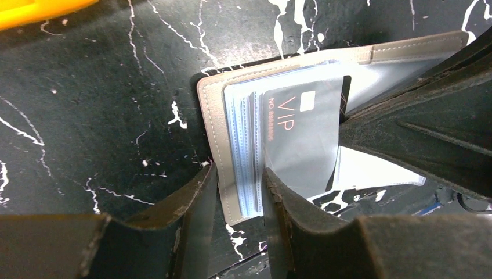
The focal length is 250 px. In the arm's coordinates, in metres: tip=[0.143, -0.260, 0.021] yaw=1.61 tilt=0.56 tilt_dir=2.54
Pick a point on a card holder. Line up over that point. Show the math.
Card holder: pixel (414, 49)
Spot straight below the gripper: (234, 167)
Gap right in the picture ~ 0.121 m
Gap up in the picture ~ 0.065 m
Picture right, in the arm's axes = (cos(yaw), sin(yaw)) = (cos(1.61), sin(1.61)) = (-0.039, 0.999)
Picture up, in the arm's axes = (-sin(yaw), cos(yaw)) = (-0.999, -0.039)
Move = gap right * picture right + gap up * picture up = 0.121 * (-0.039, 0.999) + 0.065 * (-0.999, -0.039) = (-0.070, 0.118) m
Target = tip + move = (0.143, -0.260) + (-0.070, 0.118) = (0.073, -0.142) m
Distance to move = sqrt((-0.070)**2 + 0.118**2) = 0.137 m
Lined up before the move (within 0.02 m)? 0.137 >= 0.02, so no
